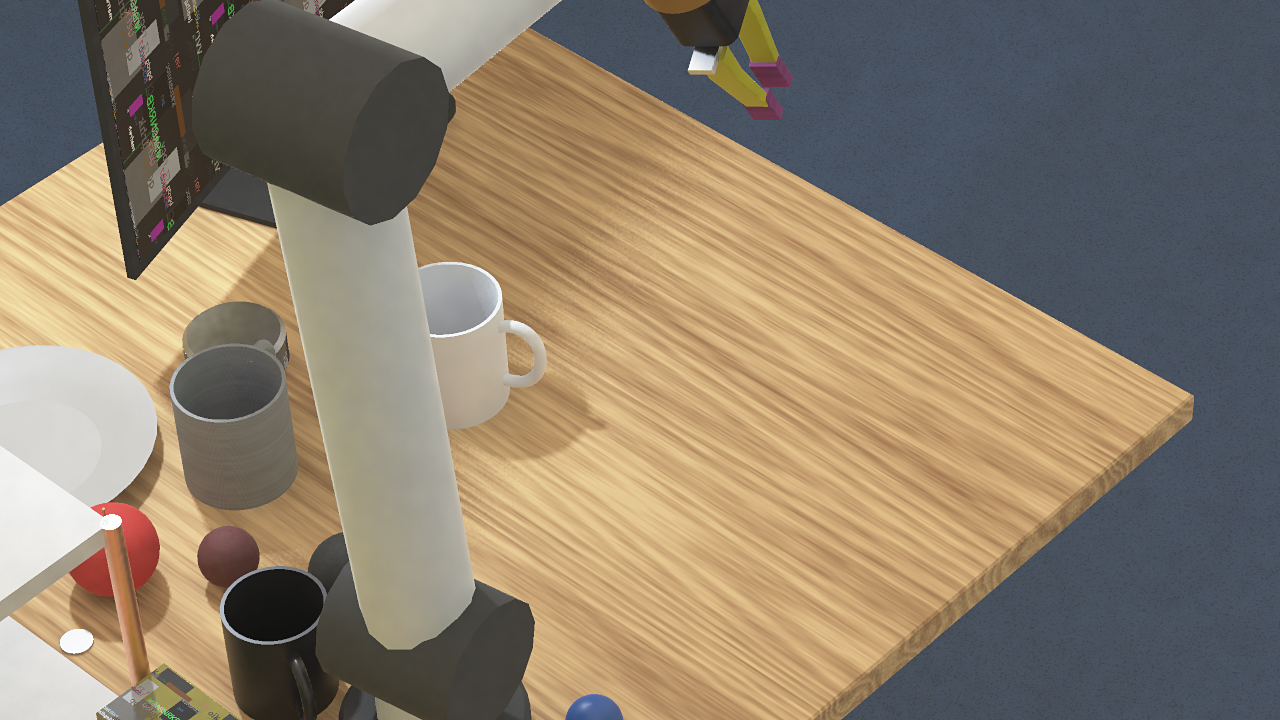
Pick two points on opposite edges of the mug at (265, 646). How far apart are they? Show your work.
True size: about 6.7 cm
Edge pixels: (227, 652), (315, 639)
Apparent size = sqrt((315 - 227)^2 + (652 - 639)^2) = 89 px
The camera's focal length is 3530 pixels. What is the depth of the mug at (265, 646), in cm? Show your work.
Depth = focal length * true size / apparent size = 3530 * 6.7 / 89 = 265.7 cm
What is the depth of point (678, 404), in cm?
285.2
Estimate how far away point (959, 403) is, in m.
2.841
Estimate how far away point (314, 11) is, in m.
3.011
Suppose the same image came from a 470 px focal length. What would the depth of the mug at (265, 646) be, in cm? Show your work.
Depth = focal length * true size / apparent size = 470 * 6.7 / 89 = 35.4 cm
